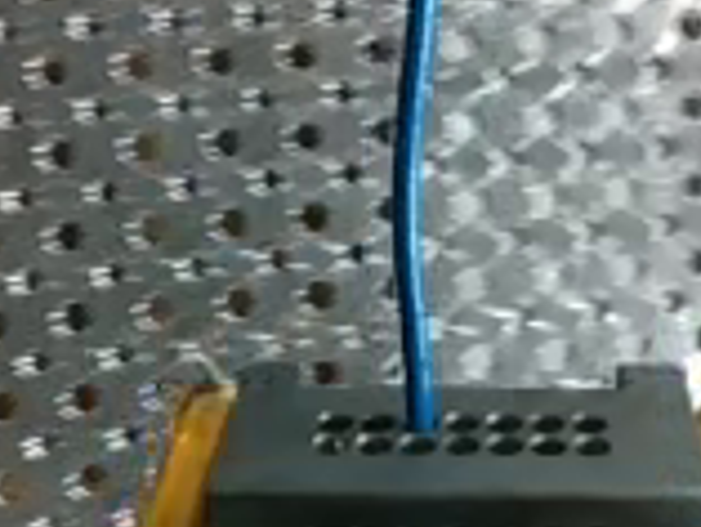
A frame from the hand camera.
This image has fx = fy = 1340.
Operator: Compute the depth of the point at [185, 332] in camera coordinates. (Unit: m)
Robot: 0.354 meters
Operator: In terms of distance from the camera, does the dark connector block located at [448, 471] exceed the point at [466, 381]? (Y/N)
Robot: N
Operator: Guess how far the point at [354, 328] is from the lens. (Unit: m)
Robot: 0.355 meters
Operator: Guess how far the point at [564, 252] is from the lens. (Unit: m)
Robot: 0.356 meters
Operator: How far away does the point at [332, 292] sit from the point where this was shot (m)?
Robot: 0.356 meters
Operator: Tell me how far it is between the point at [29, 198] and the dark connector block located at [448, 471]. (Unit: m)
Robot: 0.266 meters
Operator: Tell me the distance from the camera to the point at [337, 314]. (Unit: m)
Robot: 0.355 meters
